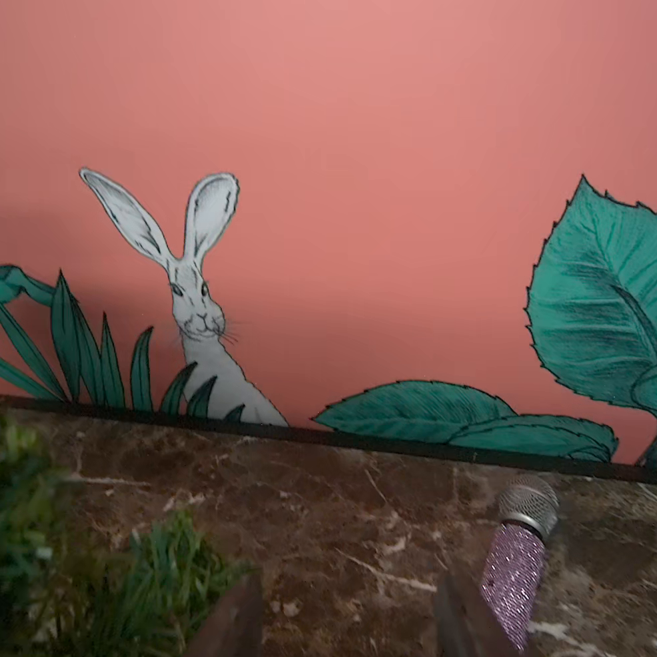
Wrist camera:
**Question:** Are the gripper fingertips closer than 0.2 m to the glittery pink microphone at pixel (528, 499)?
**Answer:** no

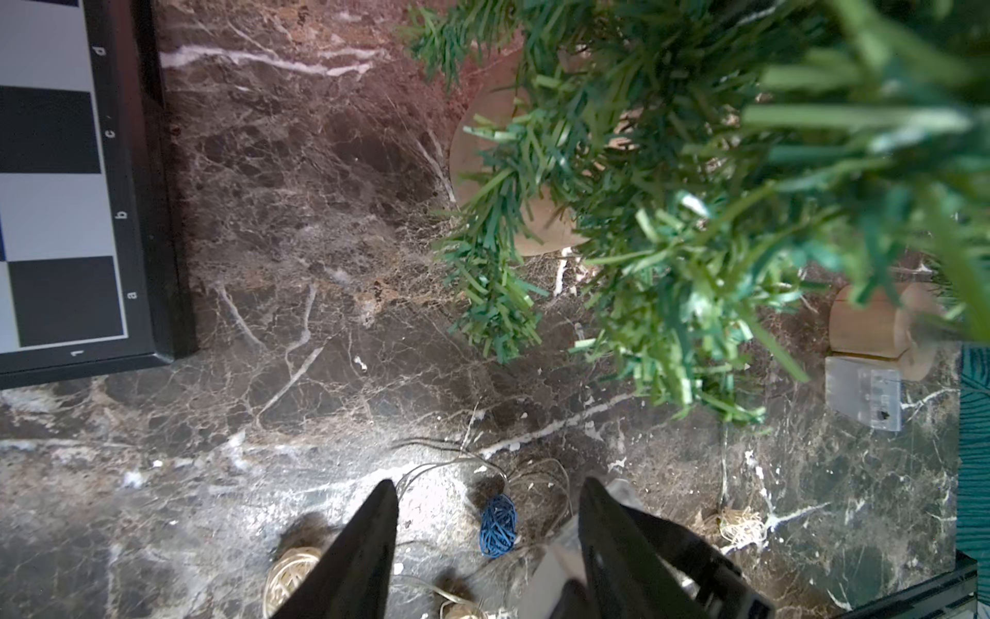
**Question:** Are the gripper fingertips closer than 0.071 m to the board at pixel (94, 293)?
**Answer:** no

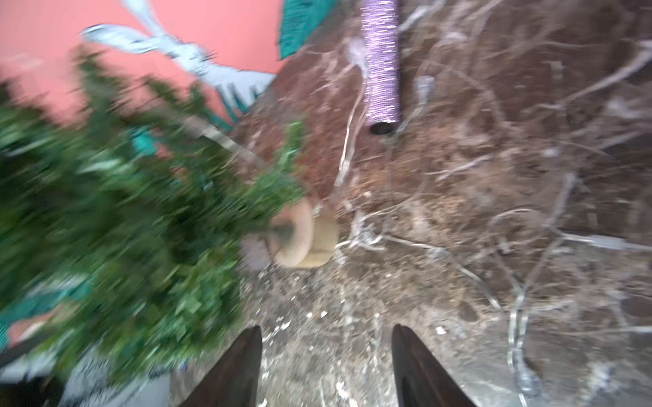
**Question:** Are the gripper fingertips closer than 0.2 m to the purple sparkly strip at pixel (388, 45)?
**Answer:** no

